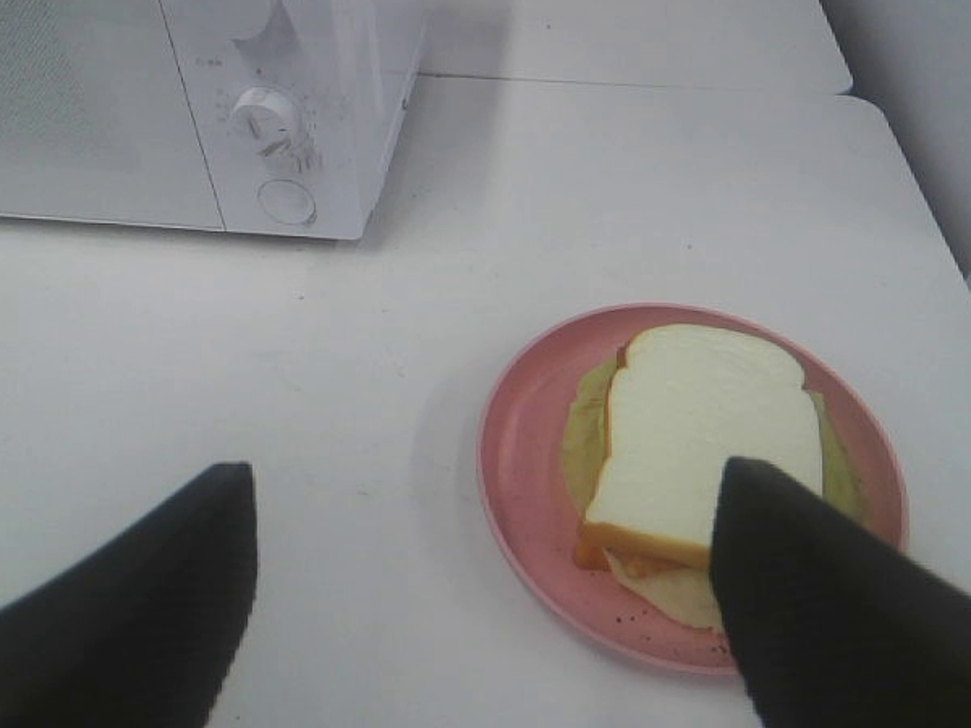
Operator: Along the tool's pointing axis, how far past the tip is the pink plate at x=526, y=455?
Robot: Roughly 27.6 cm ahead of the tips.
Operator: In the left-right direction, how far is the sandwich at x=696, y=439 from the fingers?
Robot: Estimate: 10.6 cm right.
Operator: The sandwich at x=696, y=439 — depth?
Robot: It's roughly 38.9 cm from the lens.
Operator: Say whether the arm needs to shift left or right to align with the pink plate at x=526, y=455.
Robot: Right, that's it.
